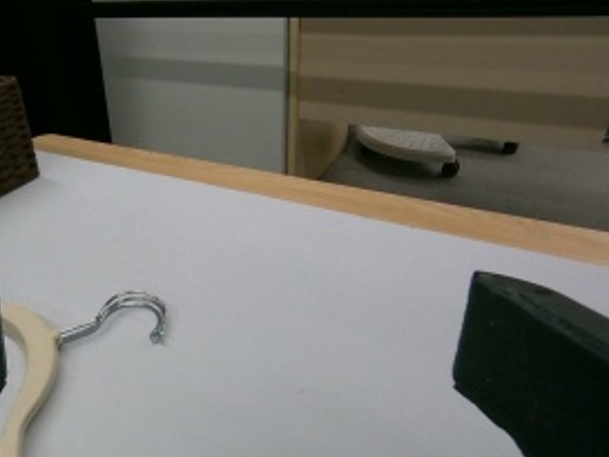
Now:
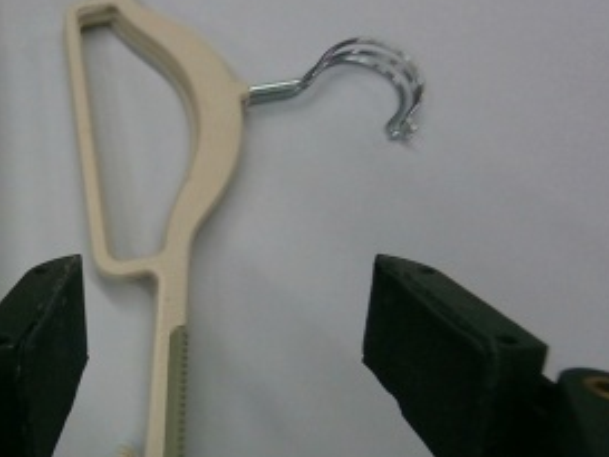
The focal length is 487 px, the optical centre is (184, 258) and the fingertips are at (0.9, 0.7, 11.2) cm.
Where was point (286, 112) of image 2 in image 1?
[87, 341]
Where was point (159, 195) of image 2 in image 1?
[2, 405]
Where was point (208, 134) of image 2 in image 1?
[33, 362]
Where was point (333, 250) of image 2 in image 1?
[123, 416]
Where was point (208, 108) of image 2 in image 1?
[32, 347]
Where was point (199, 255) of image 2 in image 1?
[31, 437]
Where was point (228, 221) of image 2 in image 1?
[52, 413]
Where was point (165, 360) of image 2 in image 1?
out of view
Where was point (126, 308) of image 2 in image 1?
out of view
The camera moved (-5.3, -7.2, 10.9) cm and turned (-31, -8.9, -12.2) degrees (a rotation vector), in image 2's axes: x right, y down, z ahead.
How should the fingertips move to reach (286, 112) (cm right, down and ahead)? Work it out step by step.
Same point in image 1: (87, 341)
Lens distortion: small
Without the rotation = (87, 341) rotated by (31, 8.9, 12.2) degrees = (175, 55)
Disparity in x = 175 - 286 = -111 px
Pixels from centre = 175 - 184 = -9 px
Depth = (focal length * move right - pixels from centre * move ahead) / disparity = (487 * (-5.3) - (-9) * 10.9) / (-111) = (-2581.1 - (-98.1)) / (-111) = -2483 / (-111) = 22.4 cm
Right of the camera = (x - centre x) * depth / focal length = (286 - 184) * 22.4 / 487 = 4.7 cm
Down from the camera = (y - centre y) * depth / focal length = (112 - 258) * 22.4 / 487 = -6.7 cm
From the fingertips = (right, down, depth) - fingertips = (4.7, -6.7, 22.4) - (0.9, 0.7, 11.2) = (3.8, -7.4, 11.2) cm
Would the fingertips close on that exact spot? no
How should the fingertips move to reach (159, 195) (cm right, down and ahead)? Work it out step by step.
Same point in image 1: (2, 405)
Lens distortion: small
Without the rotation = (2, 405) rotated by (31, 8.9, 12.2) degrees = (87, 103)
Disparity in y = 103 - 195 = -92 px
Pixels from centre = 103 - 258 = -155 px
Depth = (focal length * move down - pixels from centre * move ahead) / disparity = (487 * (-7.2) - (-155) * 10.9) / (-92) = (-3506.4 - (-1689.5)) / (-92) = -1816.9 / (-92) = 19.7 cm
Right of the camera = (x - centre x) * depth / focal length = (159 - 184) * 19.7 / 487 = -1.0 cm
Down from the camera = (y - centre y) * depth / focal length = (195 - 258) * 19.7 / 487 = -2.5 cm
From the fingertips = (right, down, depth) - fingertips = (-1.0, -2.5, 19.7) - (0.9, 0.7, 11.2) = (-1.9, -3.2, 8.5) cm
Would the fingertips close on that exact spot? no
